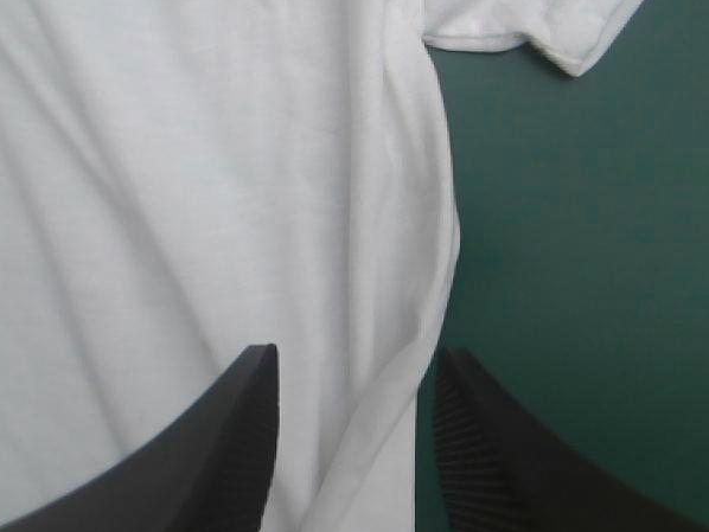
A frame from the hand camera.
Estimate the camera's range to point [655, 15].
0.207 m.
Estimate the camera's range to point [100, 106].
0.217 m.
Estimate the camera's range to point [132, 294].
0.232 m.
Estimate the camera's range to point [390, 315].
0.227 m.
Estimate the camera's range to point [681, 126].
0.212 m.
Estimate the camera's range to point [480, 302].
0.227 m.
